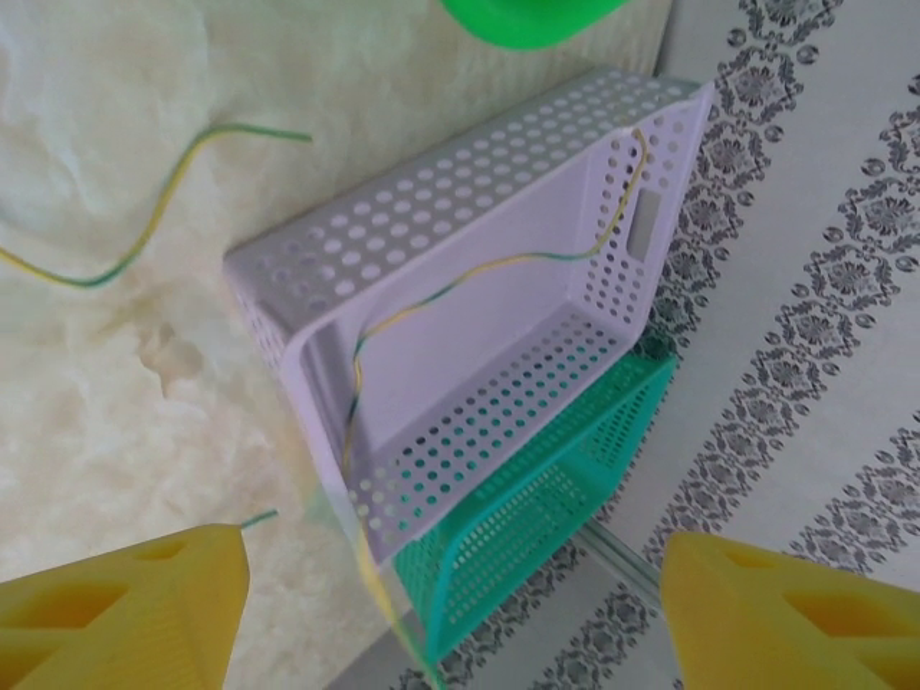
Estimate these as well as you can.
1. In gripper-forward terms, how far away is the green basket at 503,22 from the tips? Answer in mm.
154 millimetres along the approach axis.
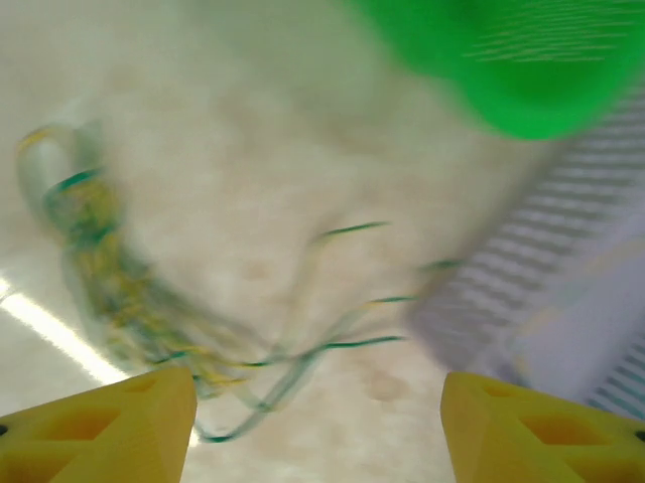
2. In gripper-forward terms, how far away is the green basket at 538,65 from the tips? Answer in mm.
147 millimetres along the approach axis.
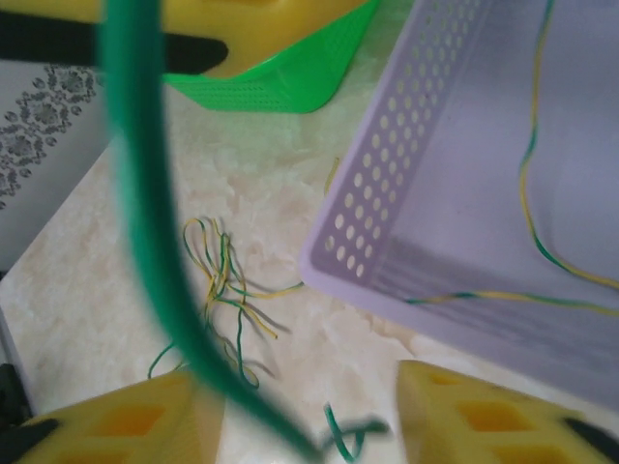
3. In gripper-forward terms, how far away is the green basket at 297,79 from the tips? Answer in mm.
284 millimetres along the approach axis.
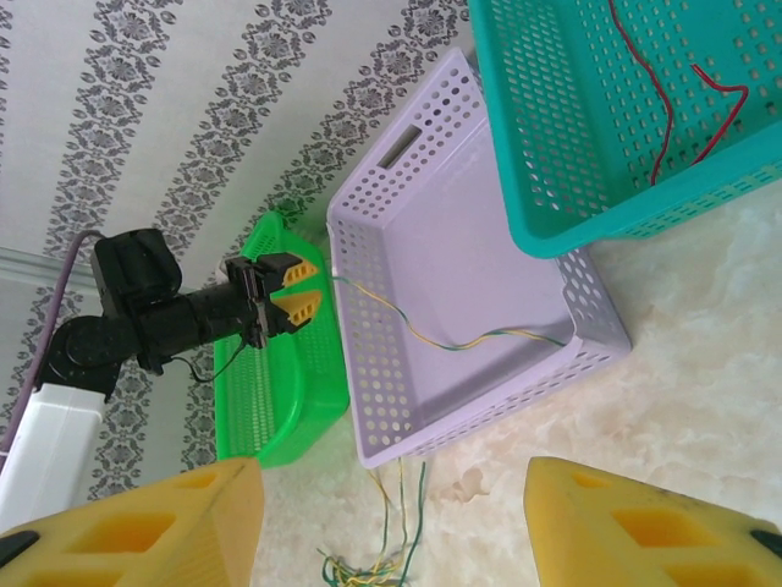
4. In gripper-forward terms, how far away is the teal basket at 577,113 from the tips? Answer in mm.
360 millimetres along the approach axis.
